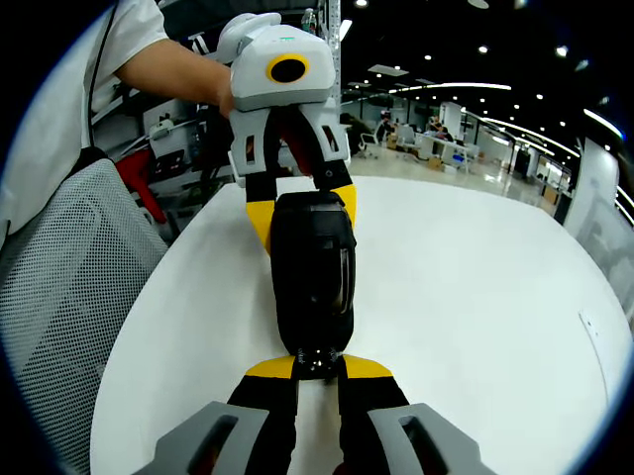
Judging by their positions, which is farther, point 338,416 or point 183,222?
point 183,222

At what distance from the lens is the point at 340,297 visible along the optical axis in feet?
0.380

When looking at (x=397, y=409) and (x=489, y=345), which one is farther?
(x=489, y=345)

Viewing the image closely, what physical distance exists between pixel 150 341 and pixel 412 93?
6.598m

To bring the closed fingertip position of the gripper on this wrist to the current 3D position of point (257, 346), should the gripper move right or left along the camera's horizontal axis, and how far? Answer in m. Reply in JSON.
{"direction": "left", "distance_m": 0.052}

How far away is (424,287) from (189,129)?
4.393ft

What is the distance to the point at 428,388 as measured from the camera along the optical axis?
0.110 meters

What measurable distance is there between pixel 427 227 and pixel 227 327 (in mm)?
301

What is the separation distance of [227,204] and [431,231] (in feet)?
1.164

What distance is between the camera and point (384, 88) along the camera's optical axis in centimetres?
424.3

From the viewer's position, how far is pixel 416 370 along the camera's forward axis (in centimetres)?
12.4

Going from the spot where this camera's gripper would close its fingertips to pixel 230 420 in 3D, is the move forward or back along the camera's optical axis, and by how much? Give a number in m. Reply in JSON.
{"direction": "back", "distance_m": 0.080}

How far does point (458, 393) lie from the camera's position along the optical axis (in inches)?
3.98

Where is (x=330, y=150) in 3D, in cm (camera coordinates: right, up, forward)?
(0.8, 8.1, 15.5)

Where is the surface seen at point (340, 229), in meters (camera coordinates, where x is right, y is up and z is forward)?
(0.011, 0.012, 0.117)

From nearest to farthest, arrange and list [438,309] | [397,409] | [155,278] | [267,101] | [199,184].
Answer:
[397,409]
[267,101]
[438,309]
[155,278]
[199,184]

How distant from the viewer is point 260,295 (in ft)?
0.608

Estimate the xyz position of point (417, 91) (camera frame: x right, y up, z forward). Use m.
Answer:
(2.697, 4.438, 4.090)

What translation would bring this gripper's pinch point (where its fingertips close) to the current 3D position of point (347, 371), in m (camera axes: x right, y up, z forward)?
(0.009, 0.005, -0.039)

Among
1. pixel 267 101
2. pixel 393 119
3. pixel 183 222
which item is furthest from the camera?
pixel 393 119

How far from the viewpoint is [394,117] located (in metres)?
4.671

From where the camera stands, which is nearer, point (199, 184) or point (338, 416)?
point (338, 416)

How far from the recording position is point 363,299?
184mm

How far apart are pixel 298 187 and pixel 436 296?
350mm

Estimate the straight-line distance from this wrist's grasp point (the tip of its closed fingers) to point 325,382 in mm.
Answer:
27

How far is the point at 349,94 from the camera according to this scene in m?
4.429

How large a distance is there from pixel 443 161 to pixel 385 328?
15.166 ft
